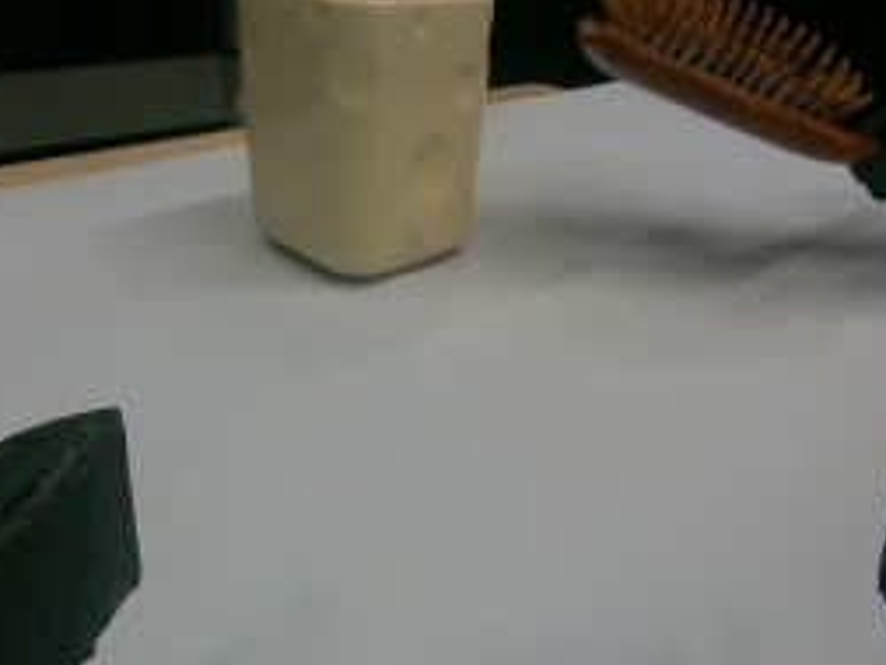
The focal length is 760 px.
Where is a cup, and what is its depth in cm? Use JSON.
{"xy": [362, 61], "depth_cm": 27.5}
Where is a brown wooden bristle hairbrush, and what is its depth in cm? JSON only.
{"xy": [702, 47], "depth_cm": 31.6}
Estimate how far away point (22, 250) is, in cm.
34.0
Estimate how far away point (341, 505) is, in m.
0.217
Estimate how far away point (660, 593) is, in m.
0.198
